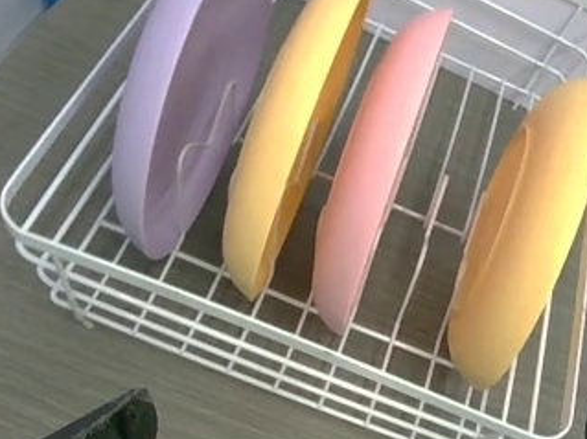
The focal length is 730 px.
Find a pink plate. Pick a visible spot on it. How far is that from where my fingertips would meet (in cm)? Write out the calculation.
Where the fingertips would meet: pixel (377, 408), depth ~ 14.9 cm
Pink plate: pixel (378, 149), depth ~ 33.4 cm
Ahead = object depth - fingertip depth = 33.4 - 14.9 = 18.5 cm
Right of the fingertips ~ -0.4 cm
Down from the fingertips ~ -9.7 cm
Total distance = sqrt(ahead**2 + right**2 + down**2) = sqrt(18.5**2 + (-0.4)**2 + (-9.7)**2) = 20.9 cm
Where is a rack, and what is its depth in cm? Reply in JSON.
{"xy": [529, 32], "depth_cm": 60.5}
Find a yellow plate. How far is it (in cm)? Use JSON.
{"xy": [300, 96], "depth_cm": 32.4}
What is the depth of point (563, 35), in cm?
59.9
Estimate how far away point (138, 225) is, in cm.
35.8
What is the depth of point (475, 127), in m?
0.627
